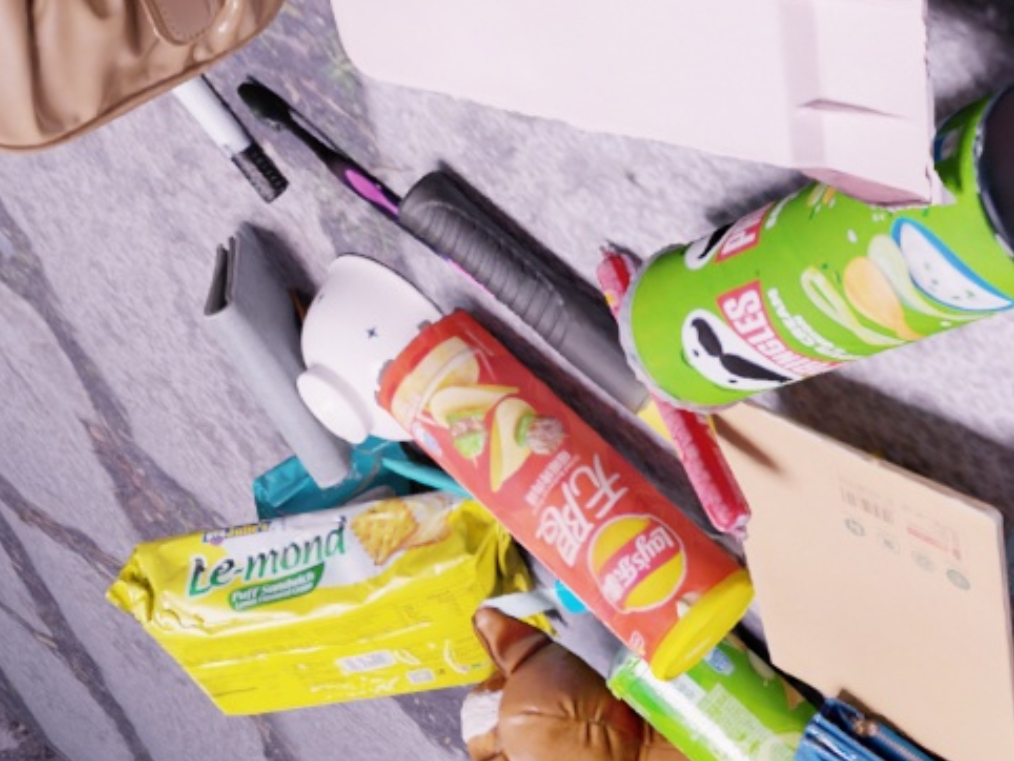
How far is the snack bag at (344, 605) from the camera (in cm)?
119.3
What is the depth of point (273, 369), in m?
1.11
